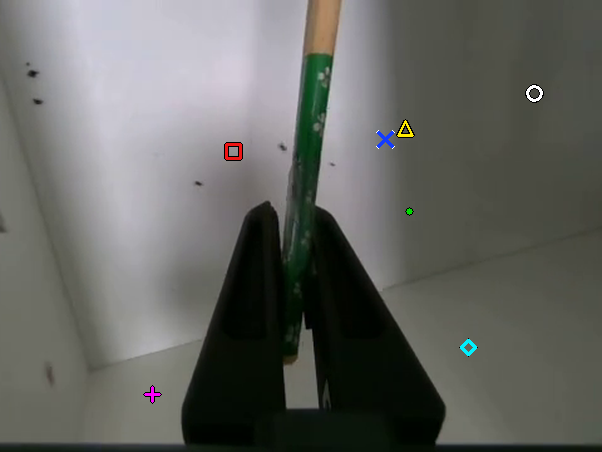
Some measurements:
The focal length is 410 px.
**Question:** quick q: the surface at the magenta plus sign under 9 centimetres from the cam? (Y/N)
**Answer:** N

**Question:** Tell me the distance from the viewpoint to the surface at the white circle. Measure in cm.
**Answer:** 26.7 centimetres

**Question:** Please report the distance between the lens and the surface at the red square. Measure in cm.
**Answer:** 21.7 centimetres

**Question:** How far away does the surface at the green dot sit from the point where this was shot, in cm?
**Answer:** 26.3 centimetres

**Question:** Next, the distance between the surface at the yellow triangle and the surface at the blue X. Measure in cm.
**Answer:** 1.5 centimetres

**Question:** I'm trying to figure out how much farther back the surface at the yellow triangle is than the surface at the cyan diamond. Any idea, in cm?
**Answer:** 3.5 centimetres

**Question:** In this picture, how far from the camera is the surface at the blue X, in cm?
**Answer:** 24.8 centimetres

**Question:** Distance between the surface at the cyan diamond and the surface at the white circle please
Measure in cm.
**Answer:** 16.4 centimetres

